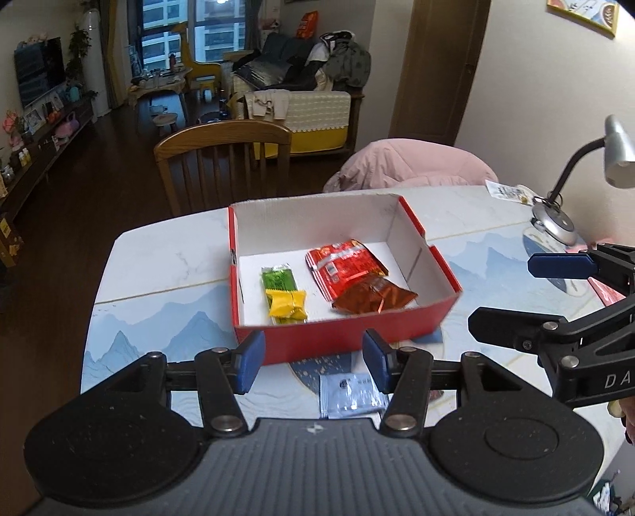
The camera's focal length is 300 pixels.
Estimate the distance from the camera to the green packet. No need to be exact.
439 mm
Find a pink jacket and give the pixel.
column 409, row 163
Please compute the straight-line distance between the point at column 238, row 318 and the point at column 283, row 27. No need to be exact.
4383 mm
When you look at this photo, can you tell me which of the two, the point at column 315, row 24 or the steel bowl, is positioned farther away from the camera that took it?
Not in frame
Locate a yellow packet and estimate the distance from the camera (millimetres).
column 288, row 304, 387 mm
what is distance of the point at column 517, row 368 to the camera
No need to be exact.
375 mm
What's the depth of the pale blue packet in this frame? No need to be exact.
335 mm
